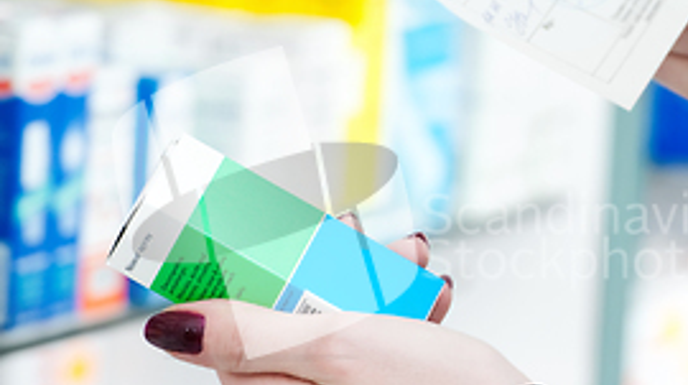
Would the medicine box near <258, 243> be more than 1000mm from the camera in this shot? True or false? False
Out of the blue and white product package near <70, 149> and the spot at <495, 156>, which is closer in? The blue and white product package near <70, 149> is closer.
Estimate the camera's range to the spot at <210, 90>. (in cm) 88cm.
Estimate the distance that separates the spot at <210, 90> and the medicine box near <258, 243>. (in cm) Just about 19cm.
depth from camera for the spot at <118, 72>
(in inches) About 35in from the camera.
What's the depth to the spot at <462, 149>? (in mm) Around 1075mm.
